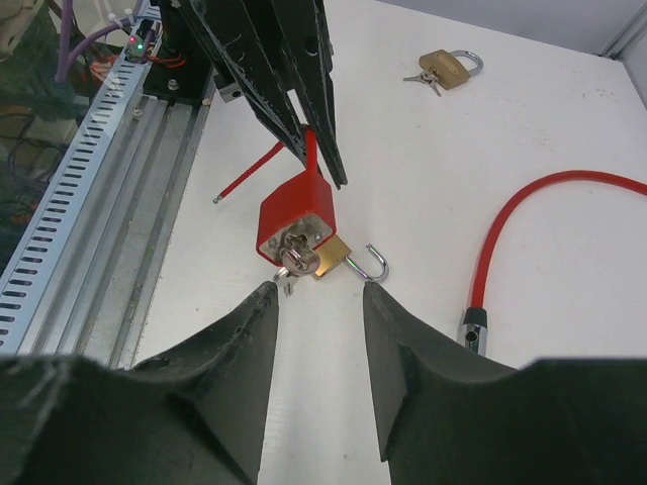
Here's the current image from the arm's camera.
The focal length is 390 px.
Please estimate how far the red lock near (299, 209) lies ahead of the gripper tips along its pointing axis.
0.028 meters
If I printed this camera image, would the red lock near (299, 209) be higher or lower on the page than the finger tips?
higher
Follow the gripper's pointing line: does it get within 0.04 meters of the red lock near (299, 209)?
yes
